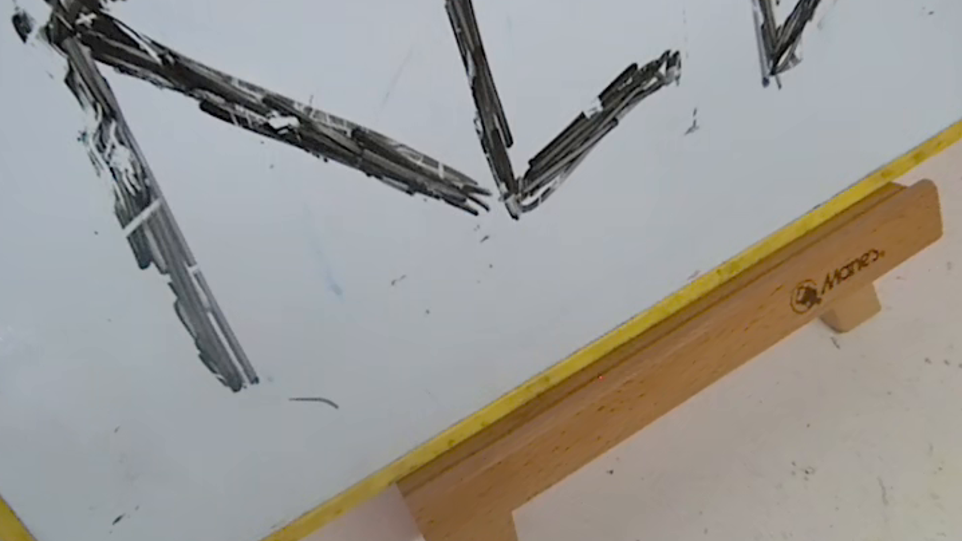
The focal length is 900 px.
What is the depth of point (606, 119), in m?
0.250
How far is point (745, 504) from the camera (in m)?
0.295
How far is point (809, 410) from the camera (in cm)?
31.2
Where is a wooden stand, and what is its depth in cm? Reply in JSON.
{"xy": [466, 492], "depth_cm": 24.8}
